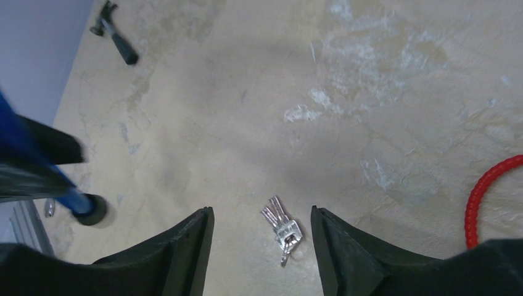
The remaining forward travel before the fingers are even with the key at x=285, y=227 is 1.1 inches.
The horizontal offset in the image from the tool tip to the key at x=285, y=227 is 0.7 inches right.
